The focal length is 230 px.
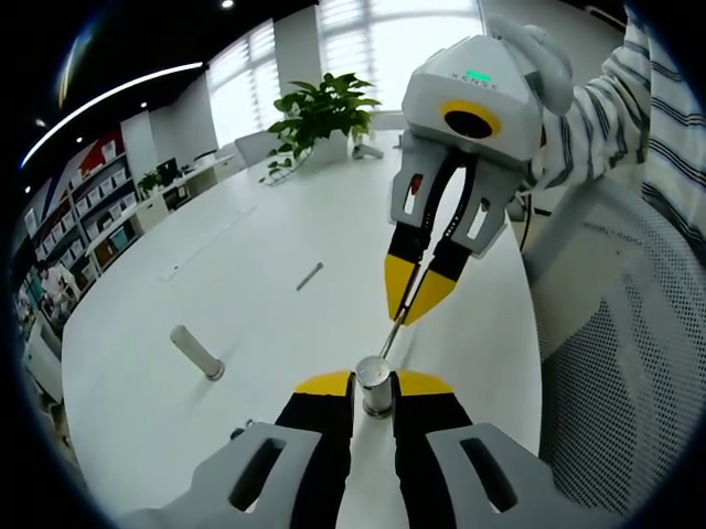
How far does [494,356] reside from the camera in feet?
0.582

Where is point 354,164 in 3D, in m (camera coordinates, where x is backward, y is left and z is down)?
(-0.745, 0.048, -0.359)

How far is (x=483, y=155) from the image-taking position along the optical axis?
0.116 meters

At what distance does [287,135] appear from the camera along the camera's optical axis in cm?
67.7

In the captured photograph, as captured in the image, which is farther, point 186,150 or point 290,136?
point 186,150

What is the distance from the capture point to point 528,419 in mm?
125

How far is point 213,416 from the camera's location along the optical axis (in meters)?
0.147

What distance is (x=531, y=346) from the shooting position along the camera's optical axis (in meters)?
0.176

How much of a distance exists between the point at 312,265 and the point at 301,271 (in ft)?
0.060

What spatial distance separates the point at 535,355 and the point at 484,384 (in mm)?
63

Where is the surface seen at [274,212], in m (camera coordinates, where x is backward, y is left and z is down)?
(-0.482, 0.211, -0.128)

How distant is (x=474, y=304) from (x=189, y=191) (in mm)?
4152

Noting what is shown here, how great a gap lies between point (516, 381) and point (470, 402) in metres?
0.047

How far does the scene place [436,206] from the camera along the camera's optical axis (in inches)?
5.87

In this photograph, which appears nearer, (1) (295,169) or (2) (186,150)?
(1) (295,169)

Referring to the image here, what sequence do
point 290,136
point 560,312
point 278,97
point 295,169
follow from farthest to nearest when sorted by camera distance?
point 278,97
point 295,169
point 290,136
point 560,312

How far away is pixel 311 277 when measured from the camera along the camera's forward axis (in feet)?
0.953
